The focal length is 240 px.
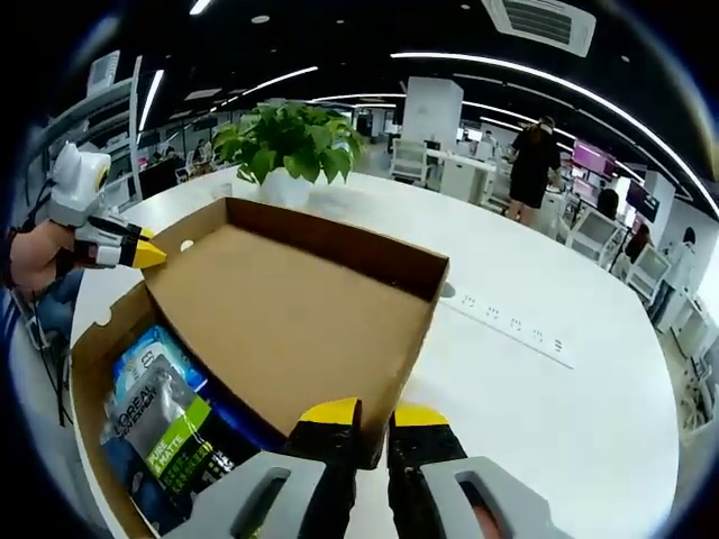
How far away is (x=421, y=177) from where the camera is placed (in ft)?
9.209

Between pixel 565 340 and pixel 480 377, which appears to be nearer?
pixel 480 377

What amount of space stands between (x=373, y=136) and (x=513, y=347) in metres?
5.872

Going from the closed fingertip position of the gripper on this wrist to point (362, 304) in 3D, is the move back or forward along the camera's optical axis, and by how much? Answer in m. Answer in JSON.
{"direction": "forward", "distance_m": 0.055}

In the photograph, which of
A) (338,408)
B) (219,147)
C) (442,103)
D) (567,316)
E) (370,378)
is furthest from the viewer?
(442,103)

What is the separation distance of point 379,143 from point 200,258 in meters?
5.615

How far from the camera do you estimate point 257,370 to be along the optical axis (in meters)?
0.141

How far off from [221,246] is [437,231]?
0.467 metres

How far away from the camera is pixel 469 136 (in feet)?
15.065

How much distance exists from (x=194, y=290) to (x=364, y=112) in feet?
20.304

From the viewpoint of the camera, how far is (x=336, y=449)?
0.065 metres

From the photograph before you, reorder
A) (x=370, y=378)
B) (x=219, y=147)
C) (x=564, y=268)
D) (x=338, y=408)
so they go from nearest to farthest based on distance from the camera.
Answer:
(x=338, y=408) < (x=370, y=378) < (x=219, y=147) < (x=564, y=268)

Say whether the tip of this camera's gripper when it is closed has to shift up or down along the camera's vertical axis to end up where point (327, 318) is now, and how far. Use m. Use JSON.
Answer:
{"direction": "up", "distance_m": 0.033}

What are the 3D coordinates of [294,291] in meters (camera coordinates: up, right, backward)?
(-0.002, -0.063, -0.192)

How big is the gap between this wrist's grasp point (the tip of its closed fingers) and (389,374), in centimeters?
1.5

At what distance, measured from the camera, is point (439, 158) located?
2.776 metres

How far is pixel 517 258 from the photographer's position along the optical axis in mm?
493

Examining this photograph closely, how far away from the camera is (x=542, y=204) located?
2049 mm

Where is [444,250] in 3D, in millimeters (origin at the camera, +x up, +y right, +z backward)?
(78, 153, -473)

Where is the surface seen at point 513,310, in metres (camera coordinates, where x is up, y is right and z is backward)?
(-0.036, 0.236, -0.340)

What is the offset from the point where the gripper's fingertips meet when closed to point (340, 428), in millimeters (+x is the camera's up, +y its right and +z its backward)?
(2, -23, 49)

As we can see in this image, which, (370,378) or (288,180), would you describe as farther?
(288,180)

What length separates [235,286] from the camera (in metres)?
0.195

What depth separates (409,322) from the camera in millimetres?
172

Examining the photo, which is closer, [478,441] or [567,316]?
[478,441]

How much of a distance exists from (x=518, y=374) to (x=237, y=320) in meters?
0.314

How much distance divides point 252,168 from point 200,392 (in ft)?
1.372
